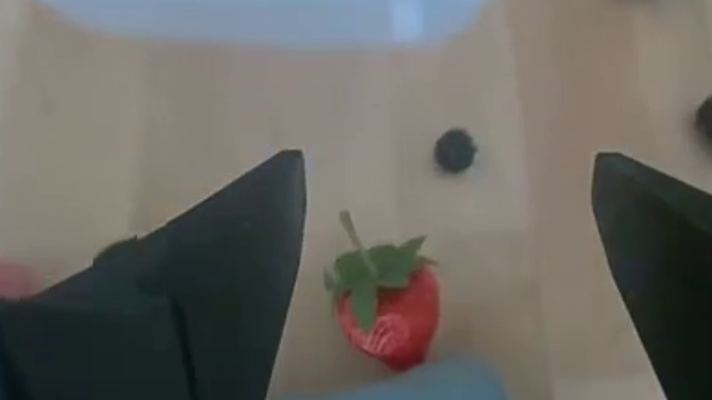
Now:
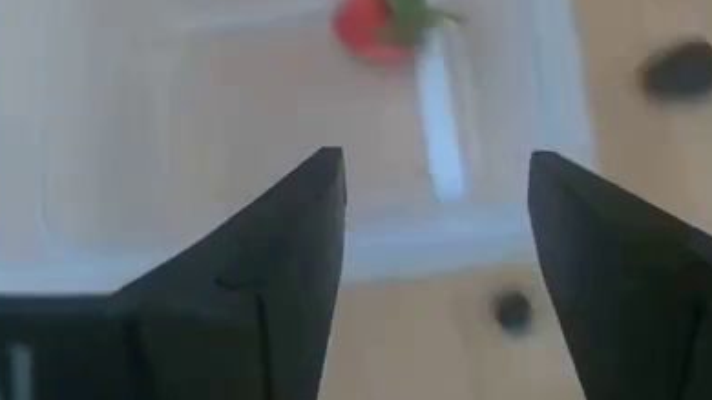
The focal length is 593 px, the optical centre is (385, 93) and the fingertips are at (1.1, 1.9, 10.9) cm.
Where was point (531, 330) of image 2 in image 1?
[469, 176]
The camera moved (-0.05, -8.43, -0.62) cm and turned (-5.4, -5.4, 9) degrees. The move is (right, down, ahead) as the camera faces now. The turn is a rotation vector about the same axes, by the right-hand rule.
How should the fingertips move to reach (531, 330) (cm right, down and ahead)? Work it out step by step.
In image 1: (469, 176)
Lens distortion: small
With the camera's turn undone = (469, 176) rotated by (5.4, 5.4, -9) degrees = (534, 102)
Shift in y = 102 - 330 = -228 px
Pixels from centre = 102 - 93 = 9 px
Depth = (focal length × move down - pixels from centre × move ahead) / shift = (593 × (-8.43) - 9 × (-0.62)) / (-228) = (-4998.99 - (-5.58)) / (-228) = -4993.41 / (-228) = 21.9 cm
Right of the camera = (x - centre x) × depth / focal length = (531 - 385) × 21.9 / 593 = 5.4 cm
Down from the camera = (y - centre y) × depth / focal length = (330 - 93) × 21.9 / 593 = 8.8 cm
From the fingertips = (right, down, depth) - fingertips = (5.4, 8.8, 21.9) - (1.1, 1.9, 10.9) = (4.3, 6.9, 11.0) cm
Is that point where the fingertips would close? no
